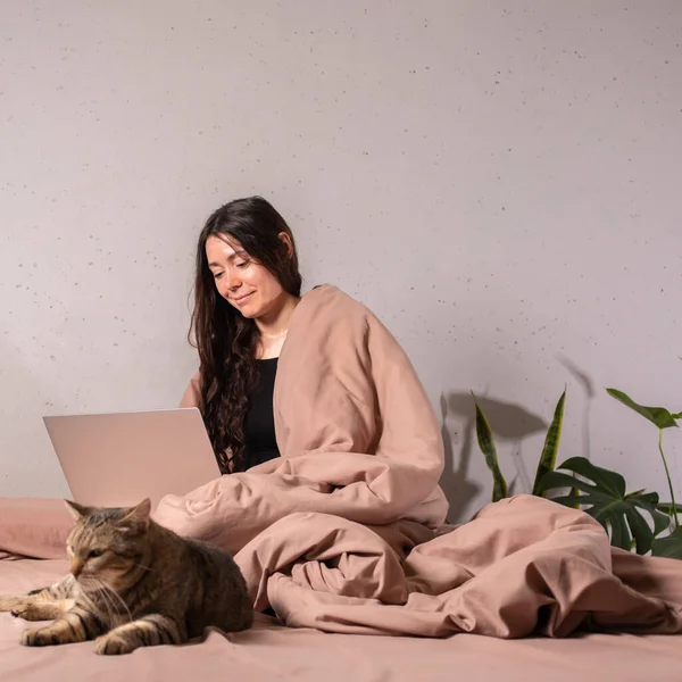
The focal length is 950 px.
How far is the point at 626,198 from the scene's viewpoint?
3.22 m

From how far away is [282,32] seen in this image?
3152 mm

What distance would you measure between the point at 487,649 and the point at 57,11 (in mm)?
2577

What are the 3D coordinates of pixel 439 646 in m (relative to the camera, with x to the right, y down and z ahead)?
(0.15, 0.46, 1.42)

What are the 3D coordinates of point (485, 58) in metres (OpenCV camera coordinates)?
(0.49, -0.96, 3.20)

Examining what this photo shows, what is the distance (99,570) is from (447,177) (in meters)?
2.14

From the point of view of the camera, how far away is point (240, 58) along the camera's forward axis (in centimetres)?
313

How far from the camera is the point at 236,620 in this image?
153cm

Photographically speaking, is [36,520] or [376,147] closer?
[36,520]

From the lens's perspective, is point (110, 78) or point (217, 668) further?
point (110, 78)

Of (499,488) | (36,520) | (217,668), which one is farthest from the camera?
(499,488)

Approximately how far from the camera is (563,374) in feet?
10.5

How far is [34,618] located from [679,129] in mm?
2658

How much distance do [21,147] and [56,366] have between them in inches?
28.5

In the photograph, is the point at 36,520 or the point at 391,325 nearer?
the point at 36,520

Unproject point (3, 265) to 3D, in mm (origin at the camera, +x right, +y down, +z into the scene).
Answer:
(-1097, -246, 3080)

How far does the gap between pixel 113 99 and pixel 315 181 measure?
72 centimetres

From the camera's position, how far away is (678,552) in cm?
230

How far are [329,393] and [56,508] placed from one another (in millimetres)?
786

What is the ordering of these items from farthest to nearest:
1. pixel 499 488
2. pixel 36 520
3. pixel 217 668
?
pixel 499 488 → pixel 36 520 → pixel 217 668

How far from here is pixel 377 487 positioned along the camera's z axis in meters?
1.94

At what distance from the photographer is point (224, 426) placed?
262 centimetres

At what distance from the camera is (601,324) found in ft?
10.5
